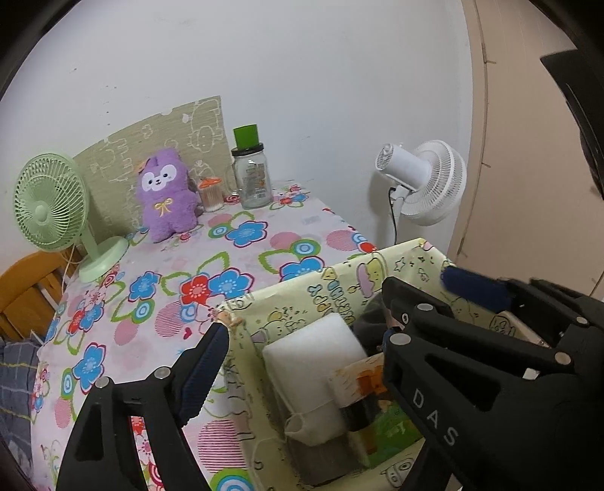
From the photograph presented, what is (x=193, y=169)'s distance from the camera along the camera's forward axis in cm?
52.7

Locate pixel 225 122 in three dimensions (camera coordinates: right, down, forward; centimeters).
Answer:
(-20.2, -36.2, 49.1)

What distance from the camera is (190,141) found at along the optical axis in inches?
18.91

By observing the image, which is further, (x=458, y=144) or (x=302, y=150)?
(x=458, y=144)

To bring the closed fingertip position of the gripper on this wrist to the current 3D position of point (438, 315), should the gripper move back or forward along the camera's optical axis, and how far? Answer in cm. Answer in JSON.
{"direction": "back", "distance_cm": 5.5}

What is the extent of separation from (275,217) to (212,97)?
14.33 inches

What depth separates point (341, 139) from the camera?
639mm

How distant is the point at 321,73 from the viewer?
1.606 ft

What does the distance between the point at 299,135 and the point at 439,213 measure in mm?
458

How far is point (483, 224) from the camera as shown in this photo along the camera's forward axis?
2.909 ft

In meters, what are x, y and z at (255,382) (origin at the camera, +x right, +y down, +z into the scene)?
(-0.035, 0.085, 0.150)

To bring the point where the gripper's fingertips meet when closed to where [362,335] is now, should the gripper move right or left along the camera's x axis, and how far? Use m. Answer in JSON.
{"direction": "right", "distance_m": 0.046}

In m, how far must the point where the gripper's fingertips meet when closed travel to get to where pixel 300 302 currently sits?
0.052

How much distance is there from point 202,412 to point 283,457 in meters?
0.121

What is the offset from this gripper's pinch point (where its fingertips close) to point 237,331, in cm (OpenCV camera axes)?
(-4.9, 1.4, 3.0)

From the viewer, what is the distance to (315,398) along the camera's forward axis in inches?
5.32

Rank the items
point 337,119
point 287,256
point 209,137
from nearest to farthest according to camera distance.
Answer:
point 287,256 → point 209,137 → point 337,119

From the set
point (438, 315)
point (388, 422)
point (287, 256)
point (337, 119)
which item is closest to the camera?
point (438, 315)

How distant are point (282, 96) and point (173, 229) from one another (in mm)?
442

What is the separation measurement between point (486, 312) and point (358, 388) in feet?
0.378

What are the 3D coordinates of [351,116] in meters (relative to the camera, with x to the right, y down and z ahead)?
(0.145, -0.455, 0.602)

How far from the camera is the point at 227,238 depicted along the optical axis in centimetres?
42.5

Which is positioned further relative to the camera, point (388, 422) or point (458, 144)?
point (458, 144)

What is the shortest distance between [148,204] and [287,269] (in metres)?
0.364

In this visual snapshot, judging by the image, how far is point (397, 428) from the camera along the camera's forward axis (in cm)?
11.0

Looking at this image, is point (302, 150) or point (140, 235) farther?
point (302, 150)

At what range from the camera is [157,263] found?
0.392 meters
